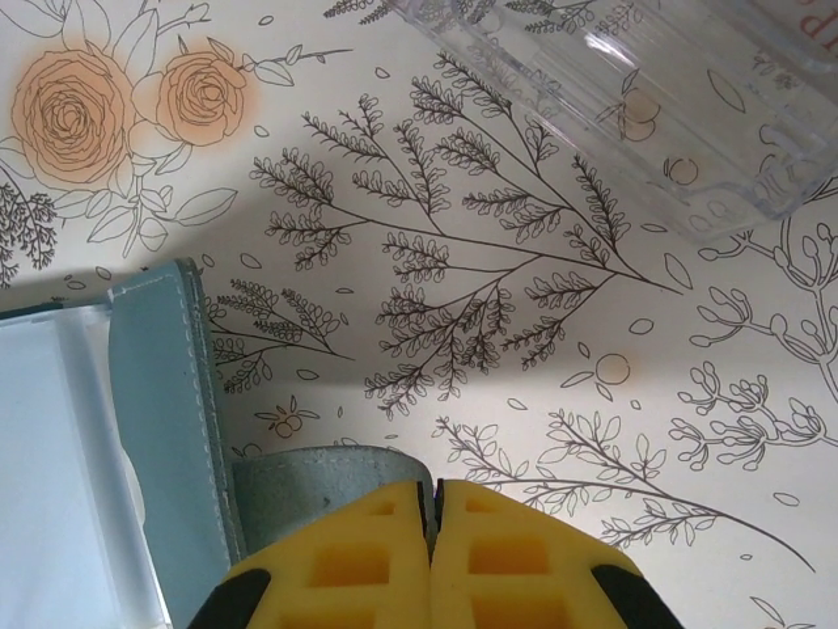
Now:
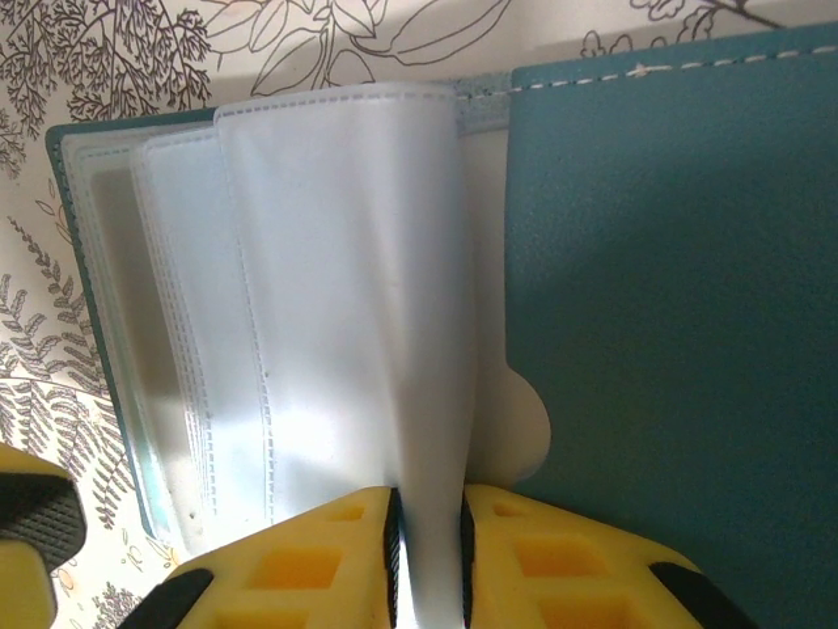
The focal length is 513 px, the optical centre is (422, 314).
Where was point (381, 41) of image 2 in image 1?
[169, 214]
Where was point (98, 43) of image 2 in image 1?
out of view
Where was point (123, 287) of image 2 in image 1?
out of view
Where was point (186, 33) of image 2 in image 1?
[37, 206]
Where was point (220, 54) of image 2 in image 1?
[64, 218]
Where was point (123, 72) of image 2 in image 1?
out of view
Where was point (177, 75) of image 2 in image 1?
[29, 230]
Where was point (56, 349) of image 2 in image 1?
out of view
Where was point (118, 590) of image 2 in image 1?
out of view
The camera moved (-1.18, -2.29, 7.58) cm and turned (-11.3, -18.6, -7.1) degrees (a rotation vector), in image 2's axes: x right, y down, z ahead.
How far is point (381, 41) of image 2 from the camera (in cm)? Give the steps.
In image 1: (169, 214)
Lens distortion: small
Corrected for the turn = (169, 214) rotated by (11.3, 18.6, 7.1) degrees = (363, 98)
Shift in y = 98 - 41 = 57 px
Pixels from centre = 98 - 314 = -216 px
Depth = (focal length × move down - pixels from centre × move ahead) / shift = (513 × (-2.29) - (-216) × 7.58) / 57 = (-1174.77 - (-1637.28)) / 57 = 462.51 / 57 = 8.1 cm
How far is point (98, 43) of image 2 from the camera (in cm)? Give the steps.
In image 1: out of view, so can't triangulate
Depth ≈ 10.8 cm
